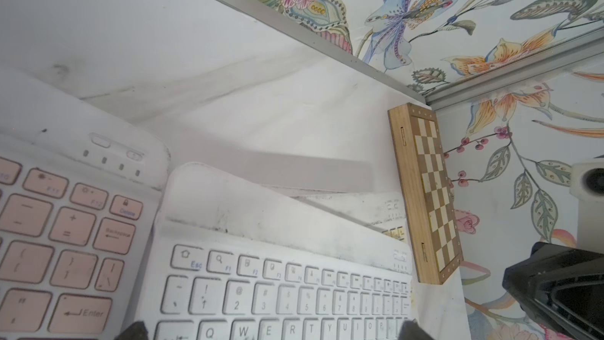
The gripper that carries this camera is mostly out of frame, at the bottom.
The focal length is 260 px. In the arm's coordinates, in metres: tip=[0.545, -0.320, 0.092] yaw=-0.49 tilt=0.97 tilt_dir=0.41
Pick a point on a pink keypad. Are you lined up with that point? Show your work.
Pink keypad: pixel (11, 246)
Spot straight below the gripper: (231, 322)
Gap right in the image ≈ -0.078 m
Gap up in the image ≈ 0.031 m
Image right, in the arm's axes = (cos(yaw), sin(yaw)) = (cos(-0.49), sin(-0.49)) = (0.882, -0.471)
Image up, in the arm's axes = (-sin(yaw), cos(yaw)) = (0.471, 0.882)
Move = gap right × image right + gap up × image up = -0.078 × (0.882, -0.471) + 0.031 × (0.471, 0.882) = (-0.054, 0.064) m
Target = tip + move = (0.545, -0.320) + (-0.054, 0.064) = (0.491, -0.256) m
Distance to move = √((-0.054)² + 0.064²) = 0.084 m
Lined up (within 0.02 m)? 0.084 ≥ 0.02, so no
